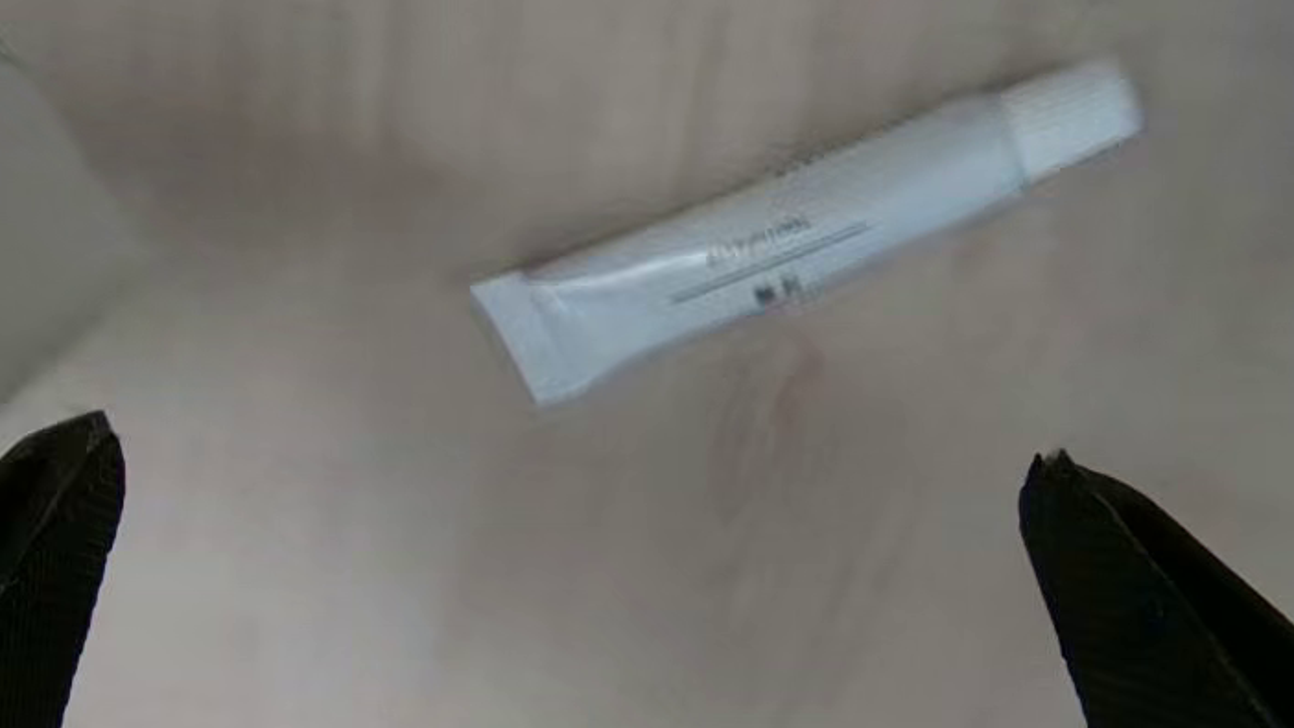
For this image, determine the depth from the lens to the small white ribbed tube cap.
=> The small white ribbed tube cap sits 12.5 cm from the camera.
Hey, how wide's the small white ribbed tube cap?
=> The physical width of the small white ribbed tube cap comes out to 1.3 cm.
